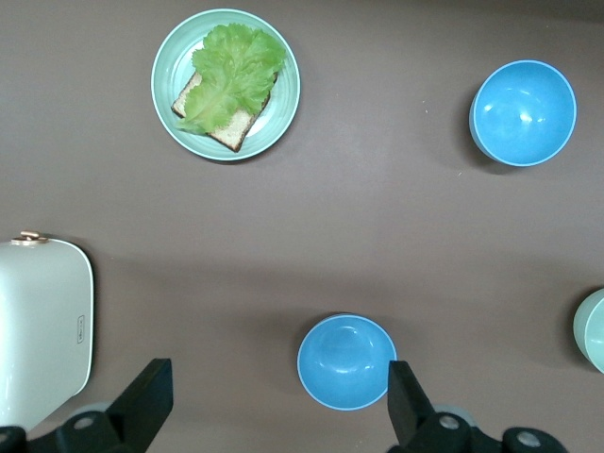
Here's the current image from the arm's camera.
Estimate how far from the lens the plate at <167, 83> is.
approximately 19.2 in
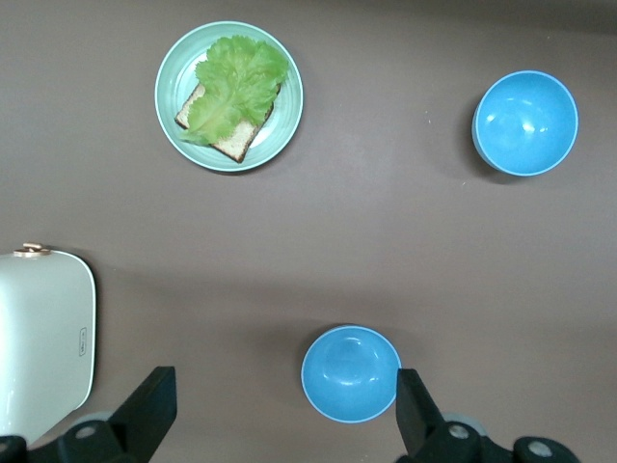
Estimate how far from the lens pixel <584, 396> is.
approximately 21.9 in
